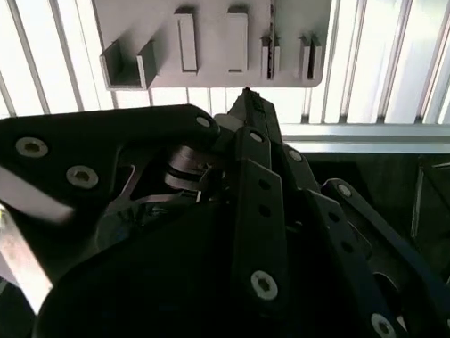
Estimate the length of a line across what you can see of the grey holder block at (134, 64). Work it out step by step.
Physical size ≈ 4.8 cm
Opposite edges: (102, 66), (155, 63)
Size in pixels = √((155 − 102)² + (66 − 63)²) = 53 px
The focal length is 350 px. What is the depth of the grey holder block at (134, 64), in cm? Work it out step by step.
Depth = focal length × physical size ÷ size in pixels = 350 × 4.8 ÷ 53 = 31.7 cm
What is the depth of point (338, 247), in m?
0.082
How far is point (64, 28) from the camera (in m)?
0.333
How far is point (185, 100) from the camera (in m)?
0.368
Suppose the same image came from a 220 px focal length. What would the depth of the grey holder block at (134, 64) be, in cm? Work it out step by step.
Depth = focal length × physical size ÷ size in pixels = 220 × 4.8 ÷ 53 = 19.9 cm
